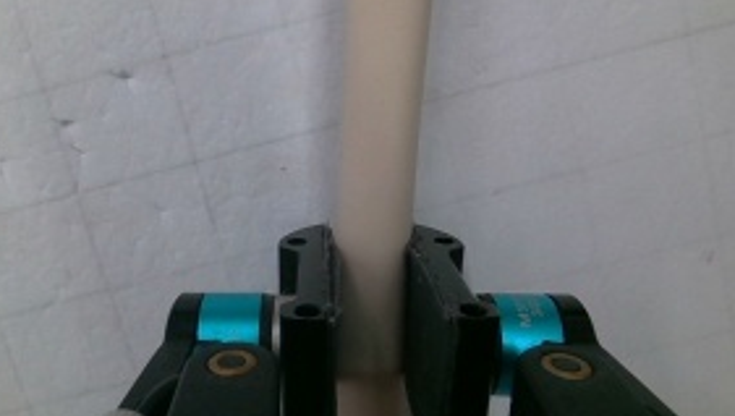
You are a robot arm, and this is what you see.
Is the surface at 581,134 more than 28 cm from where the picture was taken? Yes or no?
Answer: No
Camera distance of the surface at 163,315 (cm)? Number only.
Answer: 11.1
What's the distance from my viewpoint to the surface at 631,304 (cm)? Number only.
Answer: 12.3
